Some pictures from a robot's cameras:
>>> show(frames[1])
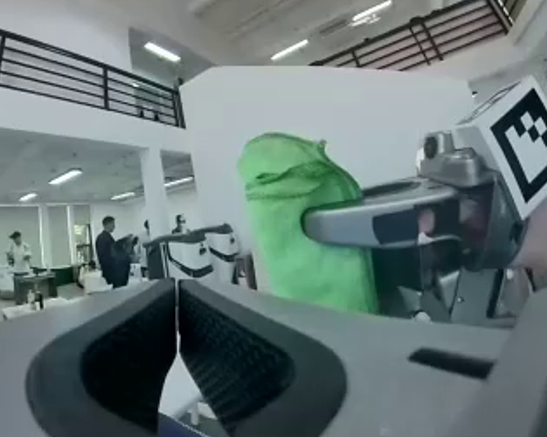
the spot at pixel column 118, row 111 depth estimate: 293 centimetres.
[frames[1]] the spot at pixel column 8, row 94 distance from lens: 143 centimetres.
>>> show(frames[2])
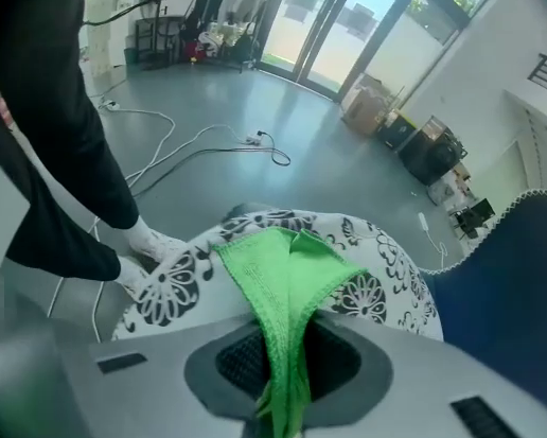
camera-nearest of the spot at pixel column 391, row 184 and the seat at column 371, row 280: The seat at column 371, row 280.
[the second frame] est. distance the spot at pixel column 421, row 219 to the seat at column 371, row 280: 169 centimetres.
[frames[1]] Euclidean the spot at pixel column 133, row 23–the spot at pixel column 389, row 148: 449 centimetres.
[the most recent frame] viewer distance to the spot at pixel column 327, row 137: 133 centimetres.
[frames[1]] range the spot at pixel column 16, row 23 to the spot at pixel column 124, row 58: 183 centimetres.
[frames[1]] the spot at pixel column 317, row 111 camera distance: 329 centimetres.
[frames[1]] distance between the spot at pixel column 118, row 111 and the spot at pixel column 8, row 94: 159 centimetres.
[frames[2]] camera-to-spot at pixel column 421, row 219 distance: 118 centimetres.
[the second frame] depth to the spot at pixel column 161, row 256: 44 centimetres.
